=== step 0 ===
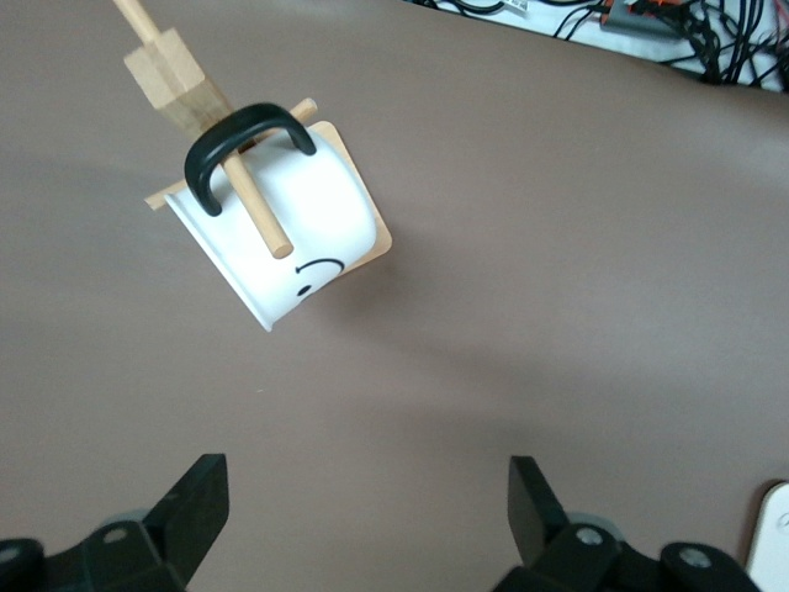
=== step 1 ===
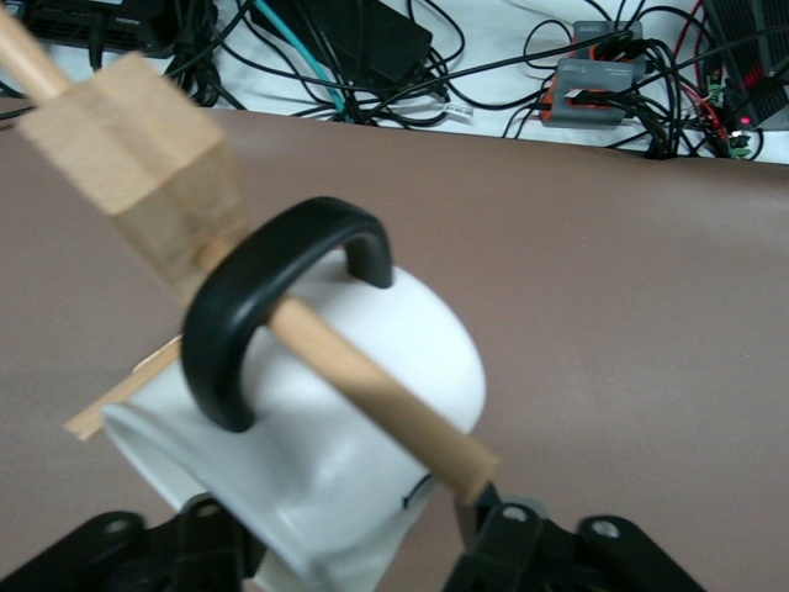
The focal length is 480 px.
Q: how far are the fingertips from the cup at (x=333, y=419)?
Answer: Approximately 6.4 cm
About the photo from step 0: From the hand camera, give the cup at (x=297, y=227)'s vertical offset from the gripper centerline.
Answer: 9.3 cm up
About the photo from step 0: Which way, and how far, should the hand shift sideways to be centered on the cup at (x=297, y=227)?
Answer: 4.2 cm left
